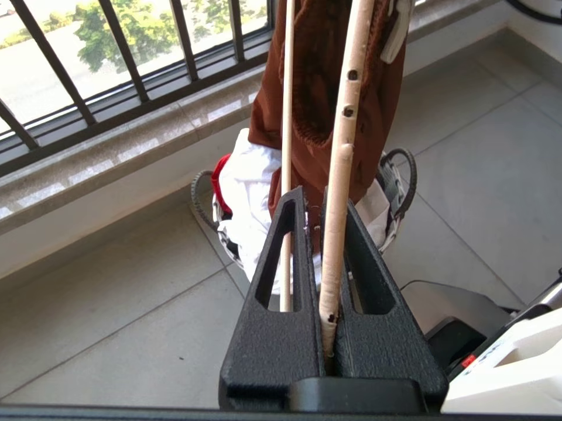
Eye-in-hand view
From where the camera is, is point column 549, row 118 the more distant one compared to point column 28, row 157?
Yes
What depth does the camera see point column 460, row 225 at? I need it in millimeters. Number only.
1112
What's the range from the camera to point column 30, row 327? I need it in millimeters. Number only.
953
How far is point column 540, row 105 from me, looking through this camera? I need it in millimeters. Number only.
1338
Answer this for the image: point column 138, row 133 closer to the camera than point column 192, row 219?
Yes
